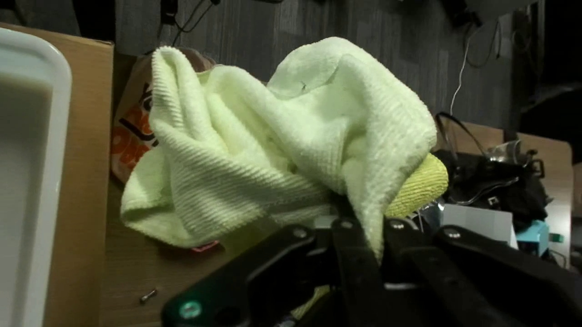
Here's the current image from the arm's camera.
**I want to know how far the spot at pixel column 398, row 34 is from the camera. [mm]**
2059 mm

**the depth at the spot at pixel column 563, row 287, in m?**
0.093 m

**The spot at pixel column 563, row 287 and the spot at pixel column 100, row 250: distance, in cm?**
45.2 cm

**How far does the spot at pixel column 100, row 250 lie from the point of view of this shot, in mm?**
412 mm

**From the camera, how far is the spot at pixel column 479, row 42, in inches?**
96.6 in

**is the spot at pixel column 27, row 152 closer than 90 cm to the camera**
yes

